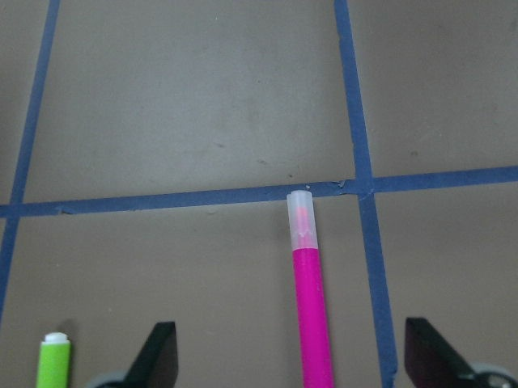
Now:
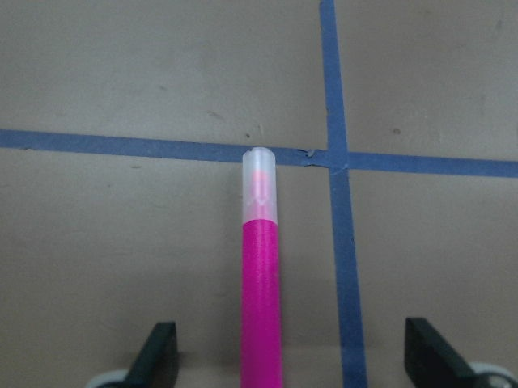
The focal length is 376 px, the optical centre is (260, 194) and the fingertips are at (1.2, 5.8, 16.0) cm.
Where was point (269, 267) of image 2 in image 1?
[314, 287]
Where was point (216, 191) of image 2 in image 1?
[271, 225]
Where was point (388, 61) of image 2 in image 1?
[404, 86]
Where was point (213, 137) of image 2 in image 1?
[264, 181]
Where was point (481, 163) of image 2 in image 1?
[493, 171]
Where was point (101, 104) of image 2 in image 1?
[179, 167]
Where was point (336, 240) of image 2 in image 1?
[368, 257]
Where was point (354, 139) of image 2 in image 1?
[377, 165]
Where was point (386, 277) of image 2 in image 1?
[411, 286]
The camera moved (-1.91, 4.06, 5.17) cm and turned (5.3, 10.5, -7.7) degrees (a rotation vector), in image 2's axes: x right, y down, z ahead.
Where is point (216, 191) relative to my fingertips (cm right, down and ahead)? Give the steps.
In image 1: (271, 225)
Lens distortion: small
Without the rotation = (271, 225) rotated by (-5.3, -10.5, 7.7) degrees = (195, 258)
Disparity in y = 258 − 191 = 67 px
Pixels from centre = 258 − 194 = 64 px
Depth = (focal length × move down − pixels from centre × move ahead) ÷ disparity = (376 × 4.06 − 64 × 5.17) ÷ 67 = (1526.56 − 330.88) ÷ 67 = 1195.68 ÷ 67 = 17.8 cm
Right of the camera = (x − centre x) × depth ÷ focal length = (216 − 260) × 17.8 ÷ 376 = -2.1 cm
Down from the camera = (y − centre y) × depth ÷ focal length = (191 − 194) × 17.8 ÷ 376 = -0.1 cm
Offset = (right, down, depth) − fingertips = (-2.1, -0.1, 17.8) − (1.2, 5.8, 16.0) = (-3.3, -5.9, 1.8) cm
Between the fingers? no
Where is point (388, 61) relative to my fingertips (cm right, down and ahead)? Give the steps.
In image 1: (404, 86)
Lens distortion: small
Without the rotation = (404, 86) rotated by (-5.3, -10.5, 7.7) degrees = (337, 142)
Disparity in y = 142 − 61 = 81 px
Pixels from centre = 142 − 194 = -52 px
Depth = (focal length × move down − pixels from centre × move ahead) ÷ disparity = (376 × 4.06 − (-52) × 5.17) ÷ 81 = (1526.56 − (-268.84)) ÷ 81 = 1795.4 ÷ 81 = 22.2 cm
Right of the camera = (x − centre x) × depth ÷ focal length = (388 − 260) × 22.2 ÷ 376 = 7.6 cm
Down from the camera = (y − centre y) × depth ÷ focal length = (61 − 194) × 22.2 ÷ 376 = -7.9 cm
Offset = (right, down, depth) − fingertips = (7.6, -7.9, 22.2) − (1.2, 5.8, 16.0) = (6.4, -13.7, 6.2) cm
Between the fingers? no
